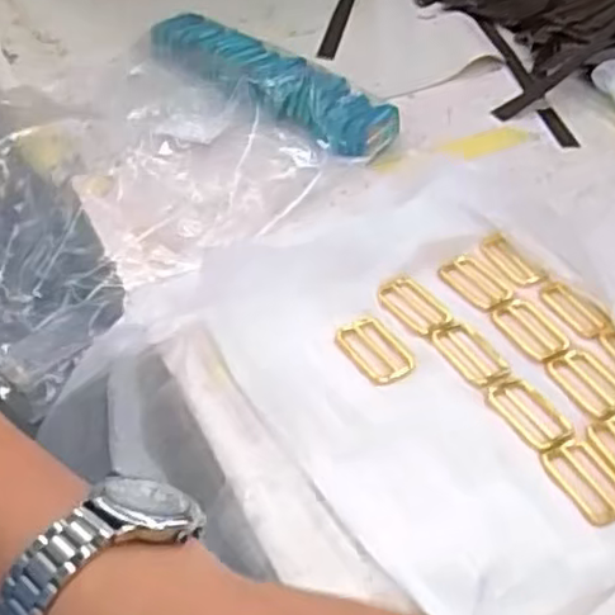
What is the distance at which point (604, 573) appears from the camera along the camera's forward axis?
39.1 centimetres

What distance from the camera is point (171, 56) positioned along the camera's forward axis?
0.648m

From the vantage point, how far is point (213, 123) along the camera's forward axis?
60.7cm

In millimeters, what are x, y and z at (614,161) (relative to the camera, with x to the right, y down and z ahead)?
(235, -114, 660)

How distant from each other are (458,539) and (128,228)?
283mm

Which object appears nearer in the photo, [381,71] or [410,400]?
[410,400]

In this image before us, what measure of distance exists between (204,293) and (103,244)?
93 mm

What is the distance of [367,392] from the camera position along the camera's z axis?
0.471 metres

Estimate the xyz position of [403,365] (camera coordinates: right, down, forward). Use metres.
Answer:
(0.053, 0.032, 0.483)

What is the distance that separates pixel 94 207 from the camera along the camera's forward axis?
0.553 metres

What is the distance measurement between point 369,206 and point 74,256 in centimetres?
19.9

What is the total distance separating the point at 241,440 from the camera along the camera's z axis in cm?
43.5

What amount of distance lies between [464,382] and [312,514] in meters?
0.124

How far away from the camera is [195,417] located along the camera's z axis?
1.467 ft

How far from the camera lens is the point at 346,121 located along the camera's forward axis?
0.610 meters

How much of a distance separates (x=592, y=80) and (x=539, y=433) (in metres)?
0.377

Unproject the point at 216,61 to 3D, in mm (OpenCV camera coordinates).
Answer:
(-72, -193, 637)

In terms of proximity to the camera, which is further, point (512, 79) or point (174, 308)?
point (512, 79)

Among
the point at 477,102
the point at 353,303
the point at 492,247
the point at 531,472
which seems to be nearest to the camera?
the point at 531,472

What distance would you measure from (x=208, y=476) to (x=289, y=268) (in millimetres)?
142

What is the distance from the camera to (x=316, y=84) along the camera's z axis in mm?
623

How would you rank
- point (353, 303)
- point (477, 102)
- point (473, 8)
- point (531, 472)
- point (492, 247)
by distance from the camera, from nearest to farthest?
point (531, 472) < point (353, 303) < point (492, 247) < point (477, 102) < point (473, 8)

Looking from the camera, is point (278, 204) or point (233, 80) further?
point (233, 80)
